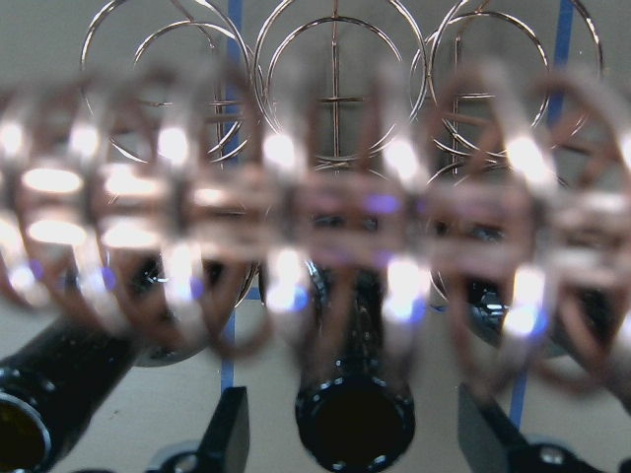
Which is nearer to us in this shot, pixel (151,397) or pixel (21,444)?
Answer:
pixel (21,444)
